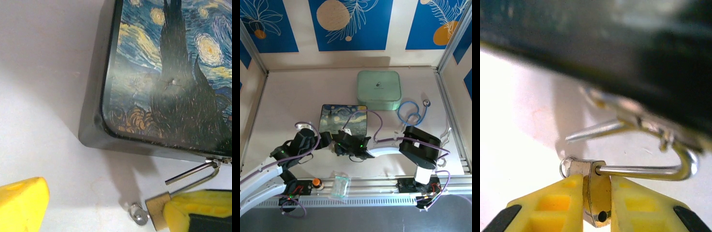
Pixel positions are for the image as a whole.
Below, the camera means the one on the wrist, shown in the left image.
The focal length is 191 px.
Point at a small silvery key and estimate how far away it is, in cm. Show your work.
Location: (138, 214)
Edges: (129, 205), (146, 222)
Apparent size = √((146 - 129)² + (222 - 205)²) = 24 px
Physical size ≈ 2.6 cm
Depth = focal length × physical size / apparent size = 191 × 2.6 / 24 = 20.7 cm
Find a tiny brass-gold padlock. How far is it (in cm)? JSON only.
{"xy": [157, 210], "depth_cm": 17.1}
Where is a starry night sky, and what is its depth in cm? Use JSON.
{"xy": [208, 49], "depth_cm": 16.8}
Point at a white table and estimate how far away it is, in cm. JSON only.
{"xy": [41, 97], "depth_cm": 18.0}
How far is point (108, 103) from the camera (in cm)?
11.3
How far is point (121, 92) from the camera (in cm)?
11.9
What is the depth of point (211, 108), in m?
0.154
